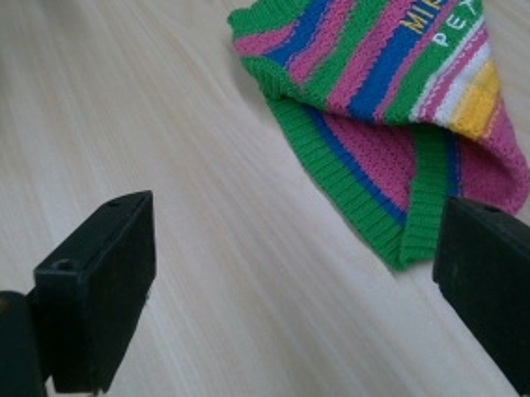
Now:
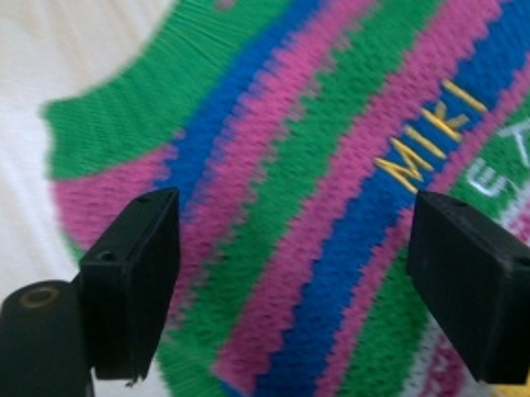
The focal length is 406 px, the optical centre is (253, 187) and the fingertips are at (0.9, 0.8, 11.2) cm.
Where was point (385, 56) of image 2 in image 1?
out of view
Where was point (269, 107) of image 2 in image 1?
out of view
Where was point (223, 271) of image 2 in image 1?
[328, 64]
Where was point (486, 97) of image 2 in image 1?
out of view
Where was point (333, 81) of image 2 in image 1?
out of view
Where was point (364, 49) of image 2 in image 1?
out of view
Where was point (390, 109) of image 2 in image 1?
out of view
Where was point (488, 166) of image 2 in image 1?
[455, 17]
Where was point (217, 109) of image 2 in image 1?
out of view
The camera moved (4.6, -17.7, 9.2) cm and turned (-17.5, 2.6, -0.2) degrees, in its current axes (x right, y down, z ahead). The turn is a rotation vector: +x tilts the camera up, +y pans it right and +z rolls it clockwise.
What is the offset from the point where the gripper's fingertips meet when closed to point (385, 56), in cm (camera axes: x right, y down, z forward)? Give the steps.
Match in image 1: out of view, so can't triangulate
Estimated depth ≈ 13.4 cm
Right of the camera = (x - centre x) · depth / focal length = (385 - 253) · 13.4 / 406 = 4.4 cm
Down from the camera = (y - centre y) · depth / focal length = (56 - 187) · 13.4 / 406 = -4.3 cm
From the fingertips = (right, down, depth) - fingertips = (4.4, -4.3, 13.4) - (0.9, 0.8, 11.2) = (3.5, -5.1, 2.2) cm
Between the fingers? no
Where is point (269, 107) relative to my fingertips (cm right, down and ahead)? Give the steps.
Match in image 1: out of view, so can't triangulate
Estimated depth ≈ 13.5 cm
Right of the camera = (x - centre x) · depth / focal length = (269 - 253) · 13.5 / 406 = 0.5 cm
Down from the camera = (y - centre y) · depth / focal length = (107 - 187) · 13.5 / 406 = -2.7 cm
From the fingertips = (right, down, depth) - fingertips = (0.5, -2.7, 13.5) - (0.9, 0.8, 11.2) = (-0.4, -3.5, 2.3) cm
Between the fingers? no
